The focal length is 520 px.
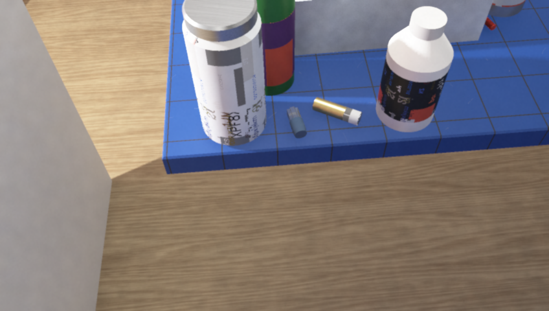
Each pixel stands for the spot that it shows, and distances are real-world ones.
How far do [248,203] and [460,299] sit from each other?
609 mm

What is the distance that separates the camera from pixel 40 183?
1.032m

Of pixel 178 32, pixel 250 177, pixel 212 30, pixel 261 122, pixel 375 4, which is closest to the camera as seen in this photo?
pixel 212 30

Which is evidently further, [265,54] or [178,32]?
[178,32]

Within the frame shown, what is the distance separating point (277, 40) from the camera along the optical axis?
0.502 meters

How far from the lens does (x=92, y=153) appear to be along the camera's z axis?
1371mm

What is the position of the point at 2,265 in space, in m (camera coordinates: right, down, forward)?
(-0.451, 0.183, 0.859)

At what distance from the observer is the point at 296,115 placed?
52.9 cm

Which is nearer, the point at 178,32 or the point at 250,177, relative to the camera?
the point at 178,32

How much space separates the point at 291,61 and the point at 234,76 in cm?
11.5

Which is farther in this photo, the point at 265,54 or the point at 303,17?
the point at 303,17

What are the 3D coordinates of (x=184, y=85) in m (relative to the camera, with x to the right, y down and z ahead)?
(-0.099, -0.077, 0.574)

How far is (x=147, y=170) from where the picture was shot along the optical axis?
1546mm

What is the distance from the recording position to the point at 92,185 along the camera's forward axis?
53.18 inches

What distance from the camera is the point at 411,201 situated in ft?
4.797

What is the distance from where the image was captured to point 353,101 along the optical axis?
555mm

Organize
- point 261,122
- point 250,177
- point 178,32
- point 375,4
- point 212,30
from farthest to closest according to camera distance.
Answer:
1. point 250,177
2. point 178,32
3. point 375,4
4. point 261,122
5. point 212,30

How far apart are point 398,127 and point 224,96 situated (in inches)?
7.27

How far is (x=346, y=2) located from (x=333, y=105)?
0.112 metres

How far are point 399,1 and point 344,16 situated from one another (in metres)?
0.059

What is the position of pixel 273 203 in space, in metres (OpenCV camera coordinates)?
(-0.003, 0.135, 1.470)

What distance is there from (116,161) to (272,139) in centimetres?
114.7

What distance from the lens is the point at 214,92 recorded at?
0.456m
